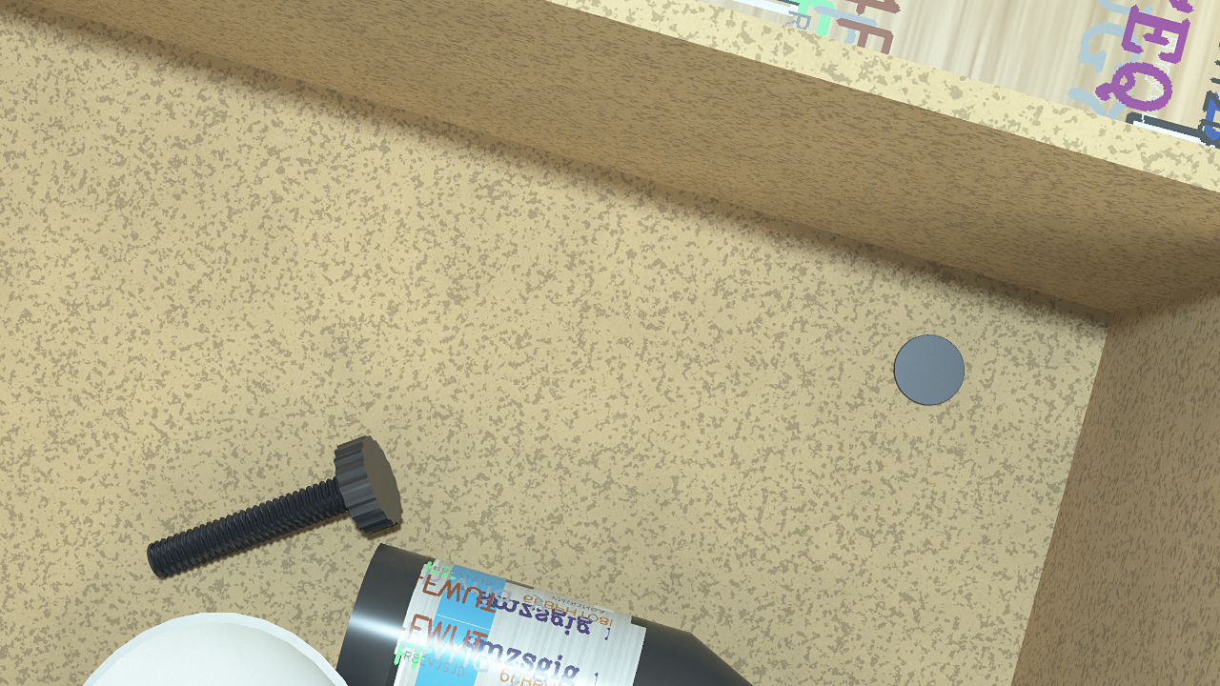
The estimated depth of the coin at x=928, y=370 from the camera is sixty-two centimetres.
The photo places the bolt at x=346, y=492 at a depth of fifty-nine centimetres.
Relative to the camera, the surface at x=167, y=399 sits at a depth of sixty-two centimetres.
Of the surface at x=859, y=345 and the surface at x=592, y=118, the more distant from the viewpoint is the surface at x=859, y=345.
